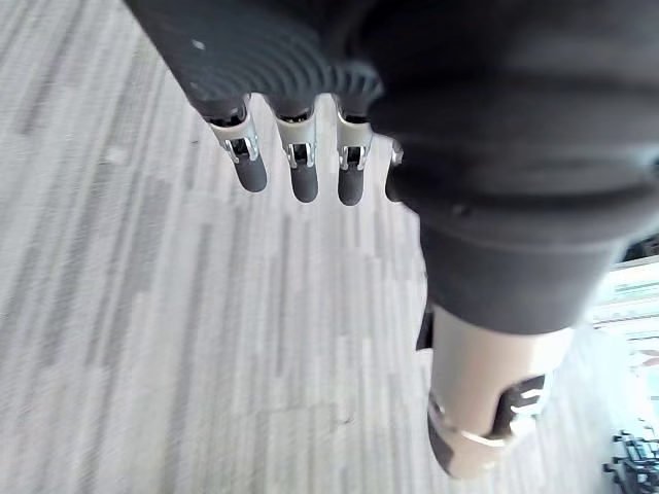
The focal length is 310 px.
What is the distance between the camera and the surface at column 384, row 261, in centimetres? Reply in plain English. The depth of the surface at column 384, row 261 is 115.4 centimetres.
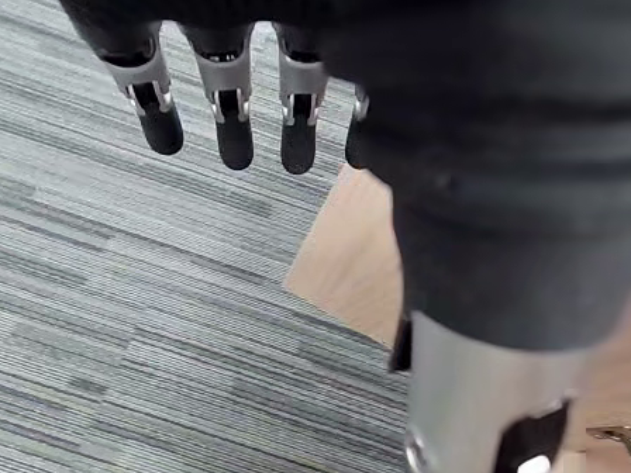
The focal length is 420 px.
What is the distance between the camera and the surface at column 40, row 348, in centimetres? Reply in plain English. The depth of the surface at column 40, row 348 is 51.7 centimetres.
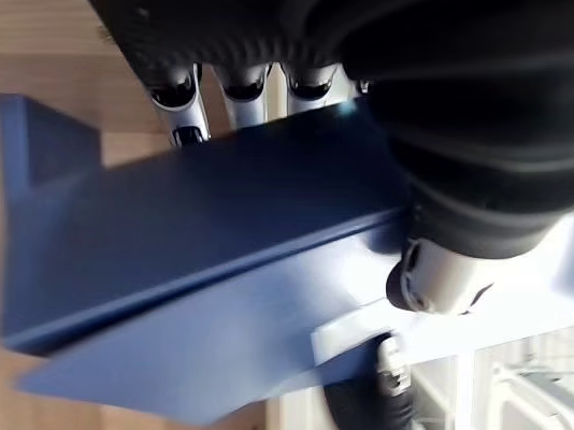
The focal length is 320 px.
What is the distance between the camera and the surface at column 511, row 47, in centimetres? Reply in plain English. The depth of the surface at column 511, row 47 is 4.4 centimetres.
